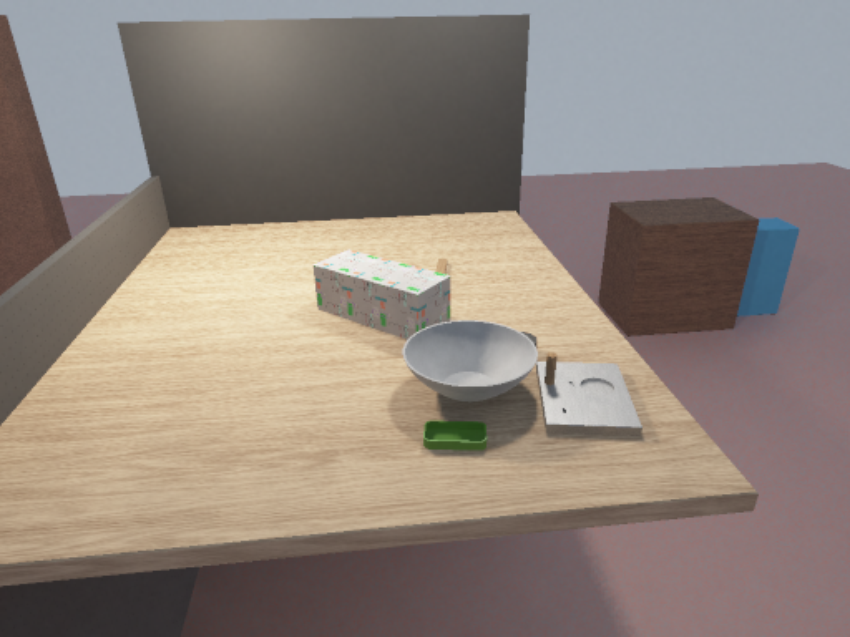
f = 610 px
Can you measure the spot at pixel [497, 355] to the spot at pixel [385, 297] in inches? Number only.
8.6

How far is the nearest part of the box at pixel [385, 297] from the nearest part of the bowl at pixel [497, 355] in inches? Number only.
2.3

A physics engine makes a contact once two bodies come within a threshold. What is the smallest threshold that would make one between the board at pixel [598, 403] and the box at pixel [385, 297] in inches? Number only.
7.7

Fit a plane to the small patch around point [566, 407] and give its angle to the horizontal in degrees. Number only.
0

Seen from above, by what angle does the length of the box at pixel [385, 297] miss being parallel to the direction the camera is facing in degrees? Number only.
54

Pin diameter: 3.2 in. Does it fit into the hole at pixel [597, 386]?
no

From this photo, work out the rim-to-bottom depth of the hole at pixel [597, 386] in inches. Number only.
0.2

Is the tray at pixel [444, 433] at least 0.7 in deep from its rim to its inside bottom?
no

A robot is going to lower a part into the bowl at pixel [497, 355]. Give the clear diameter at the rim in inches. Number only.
7.2

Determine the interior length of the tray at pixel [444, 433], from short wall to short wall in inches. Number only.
3.0

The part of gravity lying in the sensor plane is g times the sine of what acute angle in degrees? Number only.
64

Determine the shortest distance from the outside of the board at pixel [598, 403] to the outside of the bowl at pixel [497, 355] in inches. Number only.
0.5

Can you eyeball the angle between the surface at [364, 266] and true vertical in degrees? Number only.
90

